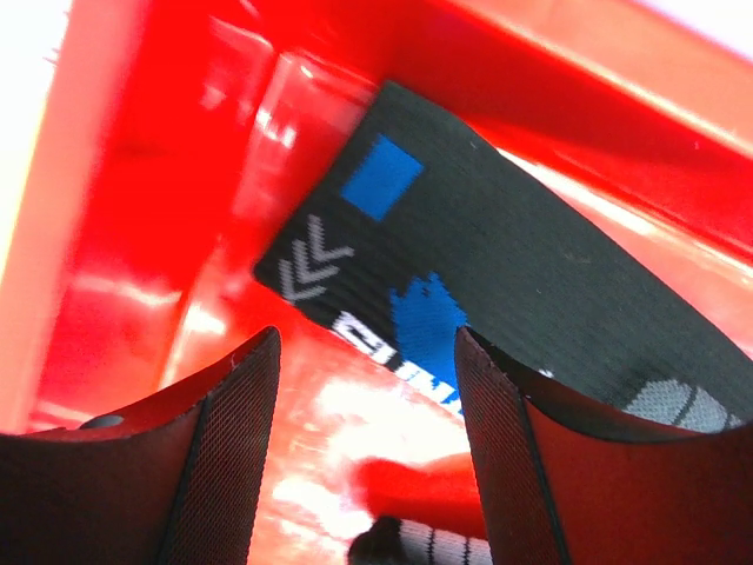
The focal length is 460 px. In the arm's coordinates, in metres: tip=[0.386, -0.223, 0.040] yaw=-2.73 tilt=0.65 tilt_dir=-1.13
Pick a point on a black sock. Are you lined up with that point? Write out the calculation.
Black sock: at (425, 236)
Going straight down, the gripper lands at: (368, 335)
Offset right in the image: about 0.018 m
Offset up in the image: about 0.034 m
Image right, in the arm's axes = (cos(yaw), sin(yaw)) = (cos(-2.73), sin(-2.73)) = (-0.916, -0.400)
Image up, in the arm's axes = (-sin(yaw), cos(yaw)) = (0.400, -0.916)
Move = offset right * image right + offset up * image up = 0.018 * (-0.916, -0.400) + 0.034 * (0.400, -0.916) = (-0.003, -0.038) m
Target = tip + move = (0.386, -0.223) + (-0.003, -0.038) = (0.383, -0.261) m
Length of the move = sqrt((-0.003)^2 + (-0.038)^2) = 0.038 m
Lined up (within 0.02 m)? 0.038 >= 0.02, so no
